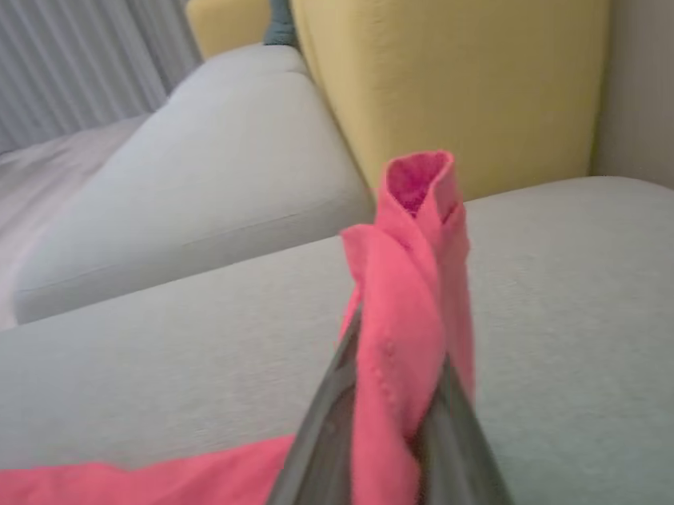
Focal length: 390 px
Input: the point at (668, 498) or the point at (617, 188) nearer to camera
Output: Closer: the point at (668, 498)
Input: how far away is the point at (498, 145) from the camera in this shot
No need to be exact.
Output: 494 millimetres, roughly.
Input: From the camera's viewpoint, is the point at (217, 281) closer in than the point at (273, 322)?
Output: Nope.
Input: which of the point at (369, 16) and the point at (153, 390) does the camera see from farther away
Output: It's the point at (369, 16).
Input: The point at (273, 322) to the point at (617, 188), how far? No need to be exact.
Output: They're about 387 millimetres apart.
